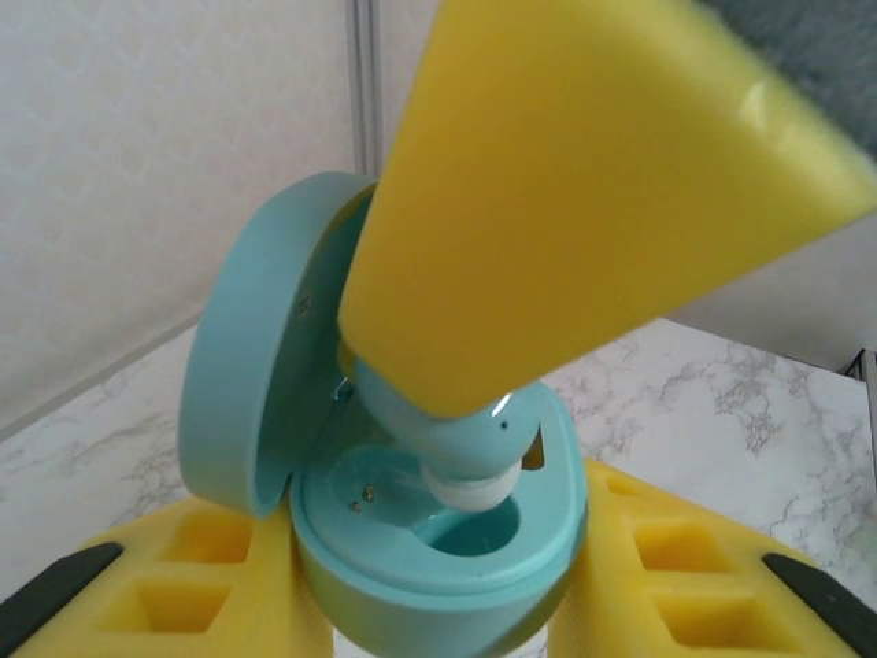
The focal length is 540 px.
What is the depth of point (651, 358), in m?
0.621
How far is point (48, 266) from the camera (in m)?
0.509
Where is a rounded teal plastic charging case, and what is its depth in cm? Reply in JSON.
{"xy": [415, 576], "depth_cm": 5.6}
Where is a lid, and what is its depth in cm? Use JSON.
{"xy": [263, 373], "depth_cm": 5.1}
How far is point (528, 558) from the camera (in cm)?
5.8
